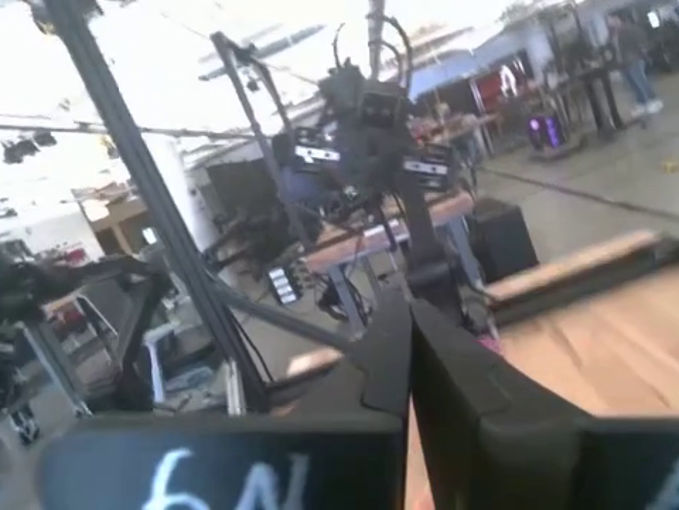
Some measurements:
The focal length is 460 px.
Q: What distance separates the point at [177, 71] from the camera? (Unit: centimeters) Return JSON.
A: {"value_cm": 401.3}
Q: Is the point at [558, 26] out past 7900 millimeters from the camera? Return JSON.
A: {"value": false}
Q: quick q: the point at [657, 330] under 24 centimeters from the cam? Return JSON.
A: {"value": false}
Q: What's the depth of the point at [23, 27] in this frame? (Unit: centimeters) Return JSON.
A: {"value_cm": 377.3}
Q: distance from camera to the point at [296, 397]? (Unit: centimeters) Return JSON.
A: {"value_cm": 81.7}
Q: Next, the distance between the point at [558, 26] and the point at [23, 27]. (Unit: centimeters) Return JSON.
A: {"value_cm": 450.1}
